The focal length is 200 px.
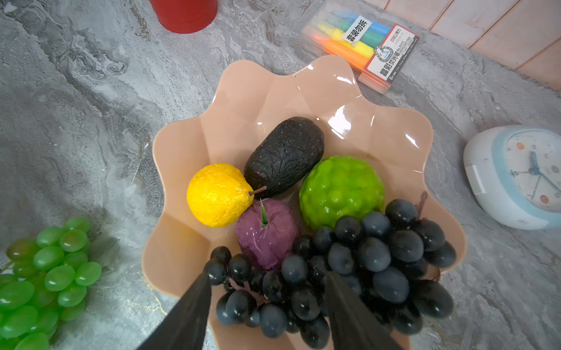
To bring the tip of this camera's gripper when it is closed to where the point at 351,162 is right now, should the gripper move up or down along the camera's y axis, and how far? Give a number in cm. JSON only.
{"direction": "up", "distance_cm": 5.7}

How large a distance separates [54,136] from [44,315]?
189 millimetres

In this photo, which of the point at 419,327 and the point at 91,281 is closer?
the point at 419,327

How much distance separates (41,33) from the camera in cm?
28.6

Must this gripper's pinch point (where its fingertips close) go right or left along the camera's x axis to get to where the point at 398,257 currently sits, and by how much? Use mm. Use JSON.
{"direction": "right", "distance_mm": 81}

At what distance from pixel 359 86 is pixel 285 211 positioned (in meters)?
0.200

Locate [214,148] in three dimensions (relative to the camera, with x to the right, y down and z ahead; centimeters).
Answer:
(-5.4, -2.2, 20.3)

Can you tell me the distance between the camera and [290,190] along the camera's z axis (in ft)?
0.668

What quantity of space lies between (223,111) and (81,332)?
243 mm

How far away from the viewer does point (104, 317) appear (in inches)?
7.56

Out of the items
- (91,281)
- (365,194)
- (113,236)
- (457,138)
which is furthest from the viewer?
(457,138)

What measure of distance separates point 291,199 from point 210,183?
87mm

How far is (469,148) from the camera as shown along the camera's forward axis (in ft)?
0.726

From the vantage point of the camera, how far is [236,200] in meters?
0.149

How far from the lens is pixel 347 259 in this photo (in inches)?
4.81

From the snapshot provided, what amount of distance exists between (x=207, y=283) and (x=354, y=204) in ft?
0.357

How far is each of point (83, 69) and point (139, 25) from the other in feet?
0.318

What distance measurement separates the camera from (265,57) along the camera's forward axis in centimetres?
27.5

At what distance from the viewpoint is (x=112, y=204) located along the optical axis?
0.724 feet

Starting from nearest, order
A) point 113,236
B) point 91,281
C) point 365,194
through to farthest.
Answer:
point 365,194, point 91,281, point 113,236

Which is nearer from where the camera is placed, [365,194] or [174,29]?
[365,194]

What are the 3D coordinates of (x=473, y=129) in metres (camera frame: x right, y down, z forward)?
(0.260, -0.049, 0.246)

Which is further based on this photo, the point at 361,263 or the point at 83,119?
the point at 83,119

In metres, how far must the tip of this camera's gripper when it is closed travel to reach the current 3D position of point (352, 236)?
0.067

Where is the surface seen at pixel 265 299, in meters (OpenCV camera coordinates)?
(-0.001, 0.086, 0.141)

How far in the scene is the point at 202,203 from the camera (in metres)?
0.155

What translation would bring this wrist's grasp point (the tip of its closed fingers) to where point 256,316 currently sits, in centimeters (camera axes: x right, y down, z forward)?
(-0.6, 4.2, 3.9)
